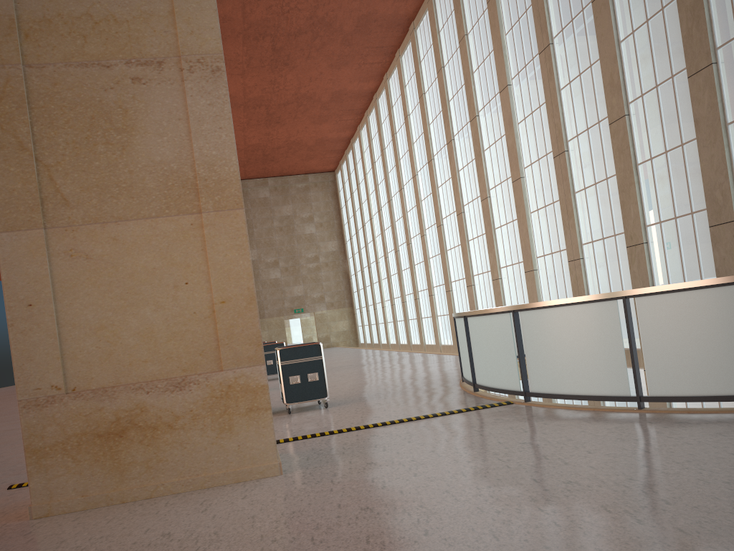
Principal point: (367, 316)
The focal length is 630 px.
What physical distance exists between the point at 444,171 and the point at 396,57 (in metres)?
9.74

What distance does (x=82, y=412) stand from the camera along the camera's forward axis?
788cm

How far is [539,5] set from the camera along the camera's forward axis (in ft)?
68.2

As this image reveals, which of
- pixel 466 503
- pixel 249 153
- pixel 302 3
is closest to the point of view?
pixel 466 503

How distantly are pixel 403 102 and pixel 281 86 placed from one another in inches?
323

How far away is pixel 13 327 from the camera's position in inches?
306

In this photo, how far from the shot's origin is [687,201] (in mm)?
15496

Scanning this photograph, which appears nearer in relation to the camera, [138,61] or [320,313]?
[138,61]

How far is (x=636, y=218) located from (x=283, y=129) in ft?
117

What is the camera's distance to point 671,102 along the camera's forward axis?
15.6 m

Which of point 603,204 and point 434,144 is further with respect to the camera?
point 434,144

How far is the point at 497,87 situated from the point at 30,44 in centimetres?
2025

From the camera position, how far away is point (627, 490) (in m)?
5.69

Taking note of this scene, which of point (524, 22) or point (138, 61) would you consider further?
point (524, 22)

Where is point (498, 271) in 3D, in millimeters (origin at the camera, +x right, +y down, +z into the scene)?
(5589, -1935, 26953)

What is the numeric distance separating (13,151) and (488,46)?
70.6 feet

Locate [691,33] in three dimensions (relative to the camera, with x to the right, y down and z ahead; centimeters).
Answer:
(739, -646, 1445)

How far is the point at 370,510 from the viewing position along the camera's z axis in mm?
6159

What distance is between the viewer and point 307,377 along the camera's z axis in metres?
14.6

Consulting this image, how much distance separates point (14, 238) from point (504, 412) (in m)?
7.74

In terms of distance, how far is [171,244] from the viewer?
26.8ft

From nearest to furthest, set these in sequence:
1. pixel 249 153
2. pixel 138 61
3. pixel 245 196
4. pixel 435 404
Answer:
pixel 138 61 → pixel 435 404 → pixel 249 153 → pixel 245 196

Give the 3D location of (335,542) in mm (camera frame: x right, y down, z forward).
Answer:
(-270, 1909, 5371)
